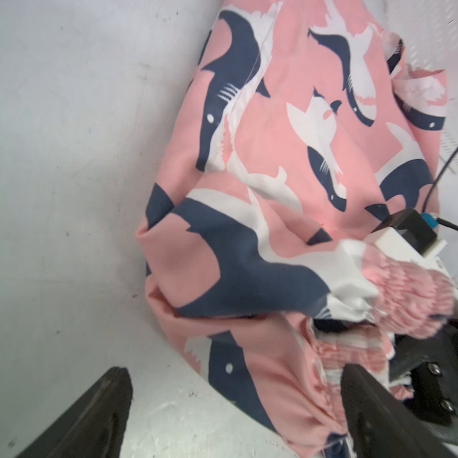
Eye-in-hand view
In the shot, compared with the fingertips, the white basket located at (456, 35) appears higher.
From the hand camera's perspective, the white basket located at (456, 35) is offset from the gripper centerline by 13.7 centimetres up.
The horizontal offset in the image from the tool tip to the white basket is 25.2 centimetres to the right.
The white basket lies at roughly 27.4 centimetres from the camera.
